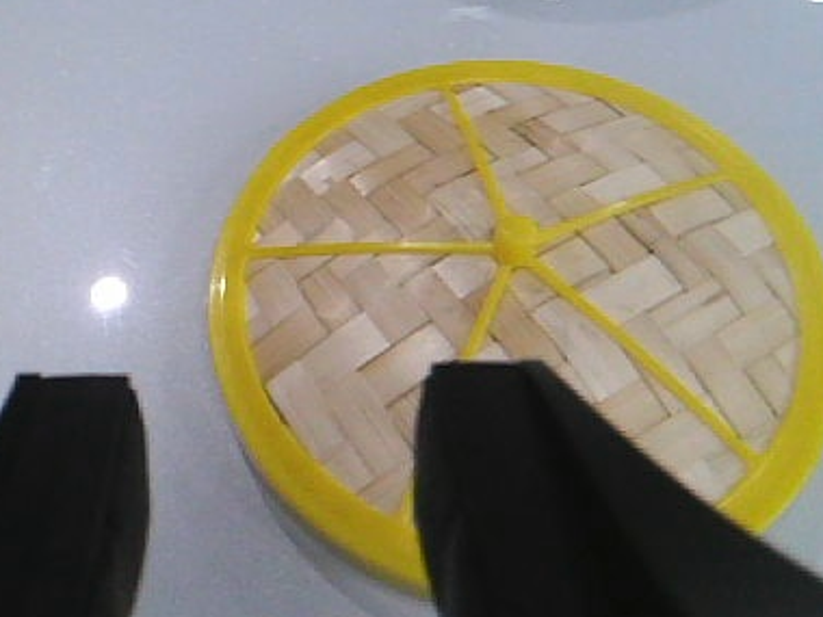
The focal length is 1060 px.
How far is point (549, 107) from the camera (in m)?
0.427
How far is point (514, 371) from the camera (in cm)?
11.1
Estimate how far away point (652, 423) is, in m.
0.340
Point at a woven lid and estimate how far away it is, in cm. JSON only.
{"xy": [553, 215], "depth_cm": 38.0}
